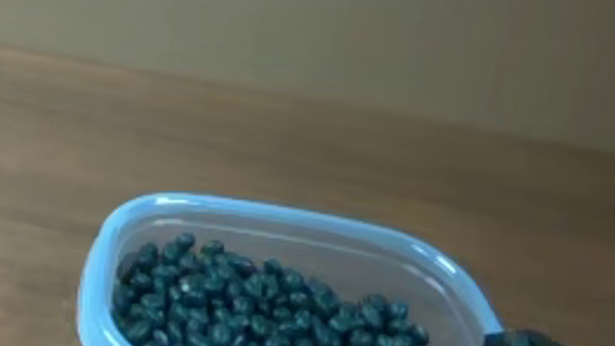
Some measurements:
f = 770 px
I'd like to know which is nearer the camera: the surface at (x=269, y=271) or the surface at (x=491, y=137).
The surface at (x=269, y=271).
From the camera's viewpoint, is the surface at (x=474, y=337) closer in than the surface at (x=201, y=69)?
Yes.
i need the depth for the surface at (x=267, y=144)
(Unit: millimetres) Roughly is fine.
568 millimetres.
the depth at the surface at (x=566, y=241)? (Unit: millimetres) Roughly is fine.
564 millimetres.
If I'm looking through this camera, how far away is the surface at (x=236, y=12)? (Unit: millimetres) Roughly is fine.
608 millimetres.
